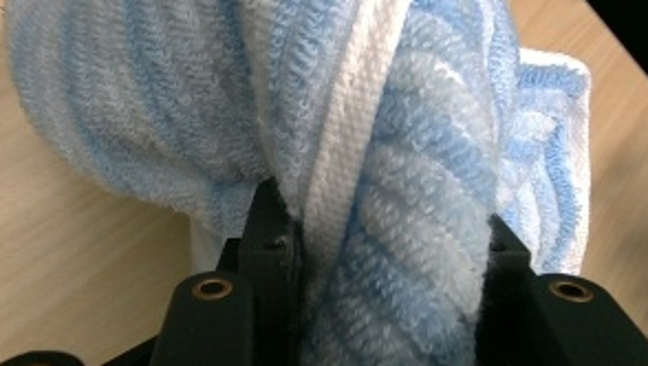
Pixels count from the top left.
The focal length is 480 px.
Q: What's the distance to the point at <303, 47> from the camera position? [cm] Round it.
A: Depth: 8cm.
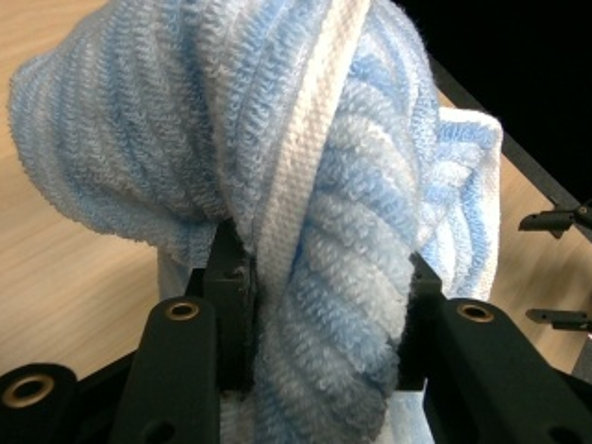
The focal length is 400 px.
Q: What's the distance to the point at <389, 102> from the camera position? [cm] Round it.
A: Depth: 8cm.
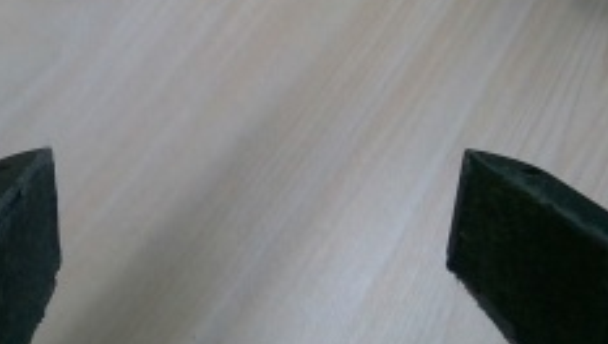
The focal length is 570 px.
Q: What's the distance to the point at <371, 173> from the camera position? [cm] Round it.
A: Depth: 20cm.
